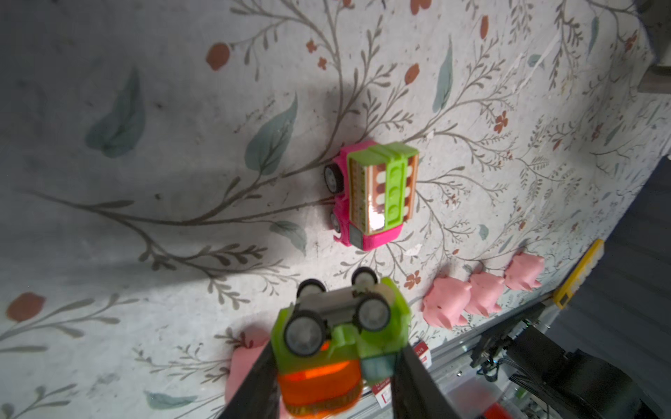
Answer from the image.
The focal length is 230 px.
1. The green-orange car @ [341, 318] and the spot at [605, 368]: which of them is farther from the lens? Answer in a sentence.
In this photo, of the green-orange car @ [341, 318] and the spot at [605, 368], the more distant one is the spot at [605, 368].
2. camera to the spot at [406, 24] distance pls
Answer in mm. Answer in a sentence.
Seen from the camera, the spot at [406, 24] lies at a depth of 100 millimetres.
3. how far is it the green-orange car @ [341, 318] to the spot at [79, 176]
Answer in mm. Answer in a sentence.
Measured in 3D, the distance from the green-orange car @ [341, 318] to the spot at [79, 176] is 91 millimetres.
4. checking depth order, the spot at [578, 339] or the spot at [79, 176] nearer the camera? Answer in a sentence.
Looking at the spot at [578, 339] and the spot at [79, 176], the camera sits closer to the spot at [79, 176].
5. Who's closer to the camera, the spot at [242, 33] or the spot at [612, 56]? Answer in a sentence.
Of the two, the spot at [242, 33] and the spot at [612, 56], the one nearest the camera is the spot at [242, 33].
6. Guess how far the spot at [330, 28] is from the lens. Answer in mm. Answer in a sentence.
From where the picture was taken, the spot at [330, 28] is about 87 millimetres away.
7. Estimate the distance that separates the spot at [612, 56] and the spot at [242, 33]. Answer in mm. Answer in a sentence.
The direct distance between the spot at [612, 56] and the spot at [242, 33] works out to 293 millimetres.
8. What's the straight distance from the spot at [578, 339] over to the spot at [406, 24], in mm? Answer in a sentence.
The distance of the spot at [578, 339] from the spot at [406, 24] is about 796 millimetres.
